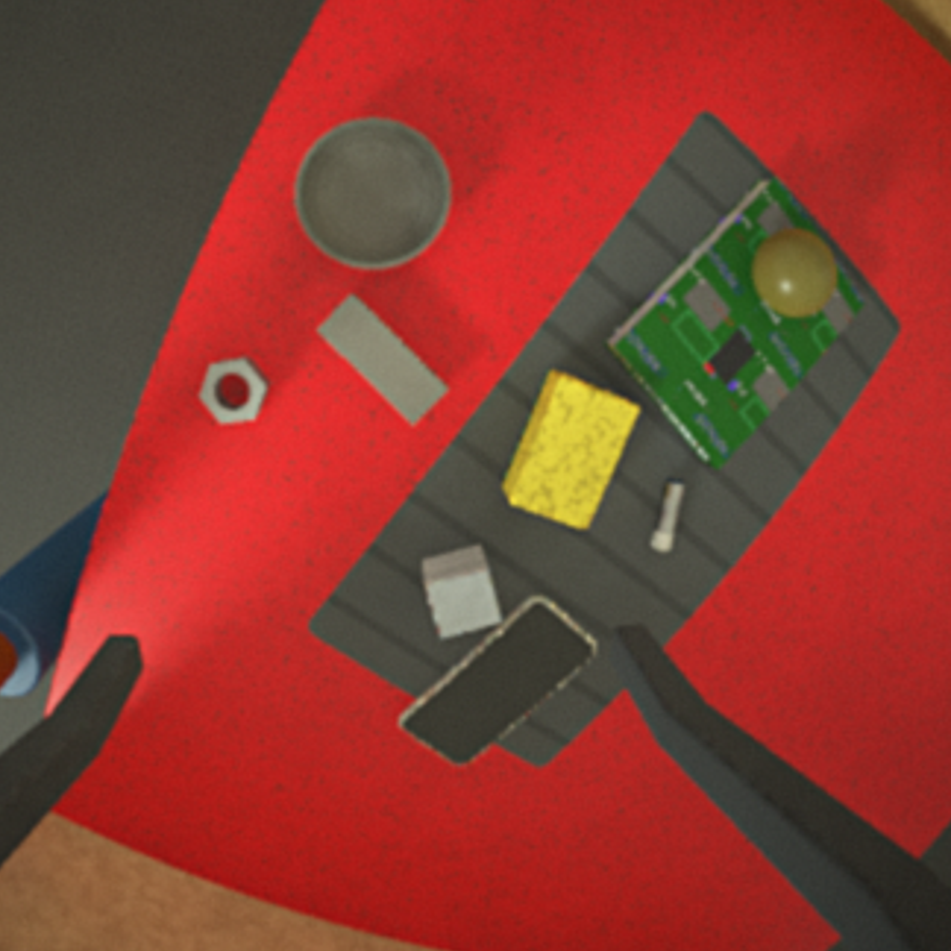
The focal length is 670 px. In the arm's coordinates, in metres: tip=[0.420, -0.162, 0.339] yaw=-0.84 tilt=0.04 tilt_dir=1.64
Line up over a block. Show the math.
Block: pixel (383, 359)
Spot straight below the gripper: (385, 399)
Gap right in the picture ~ -0.001 m
Gap up in the picture ~ 0.029 m
Picture right, in the arm's axes = (cos(yaw), sin(yaw)) = (cos(-0.84), sin(-0.84)) = (0.667, -0.745)
Picture up, in the arm's axes = (-sin(yaw), cos(yaw)) = (0.745, 0.667)
Move = gap right * picture right + gap up * picture up = -0.001 * (0.667, -0.745) + 0.029 * (0.745, 0.667) = (0.021, 0.020) m
New position = tip + move = (0.420, -0.162) + (0.021, 0.020) = (0.441, -0.142) m
Length of the move = sqrt(0.021**2 + 0.020**2) = 0.029 m
Lined up already (within 0.02 m)? 0.029 >= 0.02, so no
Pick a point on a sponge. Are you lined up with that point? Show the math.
Sponge: pixel (567, 450)
Spot straight below the gripper: (385, 399)
Gap right in the picture ~ 0.113 m
Gap up in the picture ~ -0.026 m
Picture right, in the arm's axes = (cos(yaw), sin(yaw)) = (cos(-0.84), sin(-0.84)) = (0.667, -0.745)
Picture up, in the arm's axes = (-sin(yaw), cos(yaw)) = (0.745, 0.667)
Move = gap right * picture right + gap up * picture up = 0.113 * (0.667, -0.745) + (-0.026) * (0.745, 0.667) = (0.056, -0.102) m
New position = tip + move = (0.420, -0.162) + (0.056, -0.102) = (0.476, -0.264) m
Length of the move = sqrt(0.056**2 + (-0.102)**2) = 0.116 m
Lined up (within 0.02 m)? 0.116 >= 0.02, so no
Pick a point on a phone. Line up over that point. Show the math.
Phone: pixel (500, 682)
Spot straight below the gripper: (385, 399)
Gap right in the picture ~ 0.083 m
Gap up in the picture ~ -0.213 m
Picture right, in the arm's axes = (cos(yaw), sin(yaw)) = (cos(-0.84), sin(-0.84)) = (0.667, -0.745)
Picture up, in the arm's axes = (-sin(yaw), cos(yaw)) = (0.745, 0.667)
Move = gap right * picture right + gap up * picture up = 0.083 * (0.667, -0.745) + (-0.213) * (0.745, 0.667) = (-0.103, -0.204) m
New position = tip + move = (0.420, -0.162) + (-0.103, -0.204) = (0.317, -0.366) m
Length of the move = sqrt((-0.103)**2 + (-0.204)**2) = 0.229 m
Lined up already (within 0.02 m)? 0.229 >= 0.02, so no
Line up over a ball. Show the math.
Ball: pixel (793, 274)
Spot straight below the gripper: (385, 399)
Gap right in the picture ~ 0.246 m
Gap up in the picture ~ 0.090 m
Picture right, in the arm's axes = (cos(yaw), sin(yaw)) = (cos(-0.84), sin(-0.84)) = (0.667, -0.745)
Picture up, in the arm's axes = (-sin(yaw), cos(yaw)) = (0.745, 0.667)
Move = gap right * picture right + gap up * picture up = 0.246 * (0.667, -0.745) + 0.090 * (0.745, 0.667) = (0.231, -0.123) m
New position = tip + move = (0.420, -0.162) + (0.231, -0.123) = (0.651, -0.285) m
Length of the move = sqrt(0.231**2 + (-0.123)**2) = 0.262 m
Lined up already (within 0.02 m)? 0.262 >= 0.02, so no
